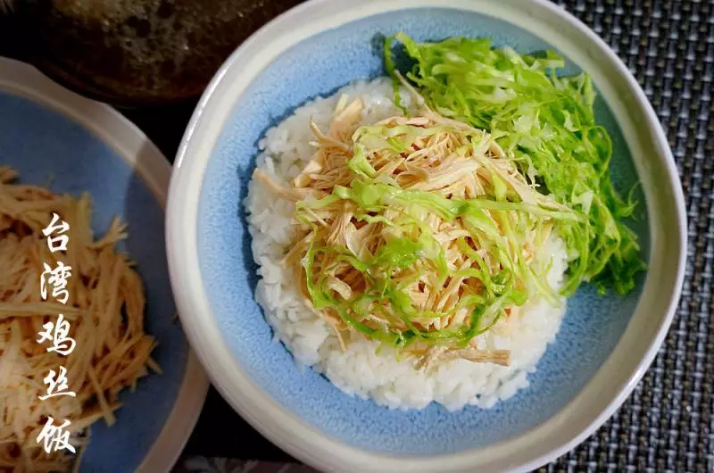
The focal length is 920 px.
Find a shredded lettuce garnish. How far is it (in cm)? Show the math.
Location: (536, 142)
Edge pixels: (402, 33), (643, 269)
Apparent span = √((643 − 402)² + (269 − 33)²) = 337 px
Real span ≈ 13.7 cm
Depth = focal length × real span ÷ apparent span = 920 × 13.7 ÷ 337 = 37.4 cm
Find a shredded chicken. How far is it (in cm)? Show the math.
Location: (365, 236)
Edge pixels: (338, 103), (499, 362)
Apparent span = √((499 − 338)² + (362 − 103)²) = 305 px
Real span ≈ 11.6 cm
Depth = focal length × real span ÷ apparent span = 920 × 11.6 ÷ 305 = 35.0 cm
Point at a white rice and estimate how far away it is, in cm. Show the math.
Location: (361, 352)
Edge pixels: (259, 167), (492, 405)
Apparent span = √((492 − 259)² + (405 − 167)²) = 333 px
Real span ≈ 13.5 cm
Depth = focal length × real span ÷ apparent span = 920 × 13.5 ÷ 333 = 37.3 cm
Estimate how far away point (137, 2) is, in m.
0.375
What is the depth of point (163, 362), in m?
0.402
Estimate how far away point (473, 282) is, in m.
0.351
